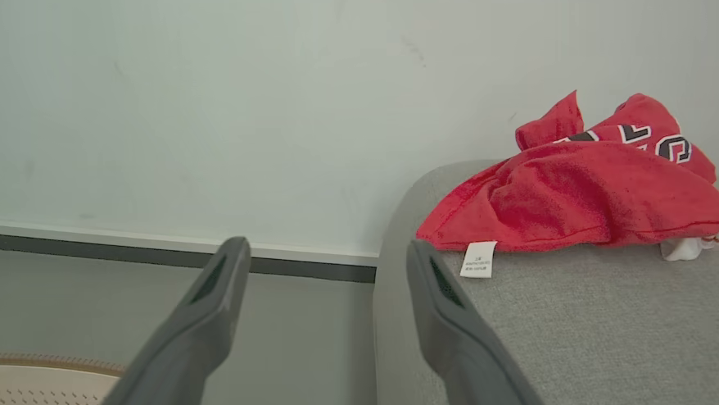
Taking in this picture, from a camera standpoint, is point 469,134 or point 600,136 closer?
point 600,136

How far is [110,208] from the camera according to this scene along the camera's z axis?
2.268 ft

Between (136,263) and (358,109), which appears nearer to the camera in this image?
(358,109)

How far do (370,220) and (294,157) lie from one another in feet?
0.577

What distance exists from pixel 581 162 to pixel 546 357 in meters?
0.144

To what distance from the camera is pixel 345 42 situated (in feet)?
1.831

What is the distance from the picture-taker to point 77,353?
1.863 ft

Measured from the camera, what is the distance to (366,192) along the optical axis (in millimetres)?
679

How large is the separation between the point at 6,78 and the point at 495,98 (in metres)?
0.747

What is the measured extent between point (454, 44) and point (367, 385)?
50.9 centimetres

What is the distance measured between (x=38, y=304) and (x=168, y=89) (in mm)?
446

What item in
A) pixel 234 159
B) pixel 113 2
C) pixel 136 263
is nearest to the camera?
pixel 113 2

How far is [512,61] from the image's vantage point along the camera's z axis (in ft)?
1.879

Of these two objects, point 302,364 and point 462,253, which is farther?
point 302,364

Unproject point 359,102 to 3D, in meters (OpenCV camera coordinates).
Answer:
(-0.002, -0.148, 0.601)

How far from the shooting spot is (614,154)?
0.295 m

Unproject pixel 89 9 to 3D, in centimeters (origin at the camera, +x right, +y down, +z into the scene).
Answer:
(-37.5, -26.9, 52.7)

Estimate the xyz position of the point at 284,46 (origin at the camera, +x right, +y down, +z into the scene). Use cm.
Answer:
(-10.7, -21.9, 56.0)

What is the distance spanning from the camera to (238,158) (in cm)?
64.4

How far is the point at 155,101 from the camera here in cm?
59.4

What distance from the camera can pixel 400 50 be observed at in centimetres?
56.5

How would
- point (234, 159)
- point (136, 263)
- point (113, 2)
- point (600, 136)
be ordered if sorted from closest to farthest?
point (600, 136)
point (113, 2)
point (234, 159)
point (136, 263)

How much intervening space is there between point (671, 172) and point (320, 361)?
513 millimetres
